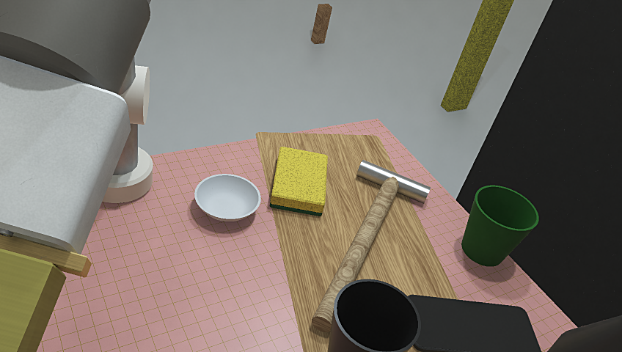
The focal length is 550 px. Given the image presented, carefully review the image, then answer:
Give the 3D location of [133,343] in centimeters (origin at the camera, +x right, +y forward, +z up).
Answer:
(-18.4, 57.3, -17.4)

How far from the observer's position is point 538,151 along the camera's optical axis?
1125mm

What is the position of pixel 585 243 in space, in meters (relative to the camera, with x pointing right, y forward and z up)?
(0.531, 1.070, -0.131)

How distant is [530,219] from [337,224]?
25.8 cm

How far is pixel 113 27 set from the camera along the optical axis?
21.1 centimetres

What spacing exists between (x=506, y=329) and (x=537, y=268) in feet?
1.866

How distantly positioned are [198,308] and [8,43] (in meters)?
0.473

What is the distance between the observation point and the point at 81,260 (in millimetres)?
193

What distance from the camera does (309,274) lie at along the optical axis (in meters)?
0.688

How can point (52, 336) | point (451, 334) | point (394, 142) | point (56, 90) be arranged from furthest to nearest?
point (394, 142), point (451, 334), point (52, 336), point (56, 90)

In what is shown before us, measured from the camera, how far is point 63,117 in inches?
7.72

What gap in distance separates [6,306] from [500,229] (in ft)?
2.047

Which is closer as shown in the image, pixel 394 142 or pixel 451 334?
pixel 451 334

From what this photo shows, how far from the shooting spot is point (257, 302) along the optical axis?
64.2 cm

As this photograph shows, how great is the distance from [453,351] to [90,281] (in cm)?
41.9

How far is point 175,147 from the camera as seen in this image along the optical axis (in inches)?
84.36

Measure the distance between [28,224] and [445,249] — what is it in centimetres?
65.6

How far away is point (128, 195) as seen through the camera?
71.2 centimetres

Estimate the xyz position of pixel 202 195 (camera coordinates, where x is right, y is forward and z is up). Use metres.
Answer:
(-0.145, 0.741, -0.026)

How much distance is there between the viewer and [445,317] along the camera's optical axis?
66.7 centimetres

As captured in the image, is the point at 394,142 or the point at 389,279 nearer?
the point at 389,279

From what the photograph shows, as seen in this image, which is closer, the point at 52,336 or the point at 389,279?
the point at 52,336

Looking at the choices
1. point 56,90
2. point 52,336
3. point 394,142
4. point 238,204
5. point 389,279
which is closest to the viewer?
point 56,90
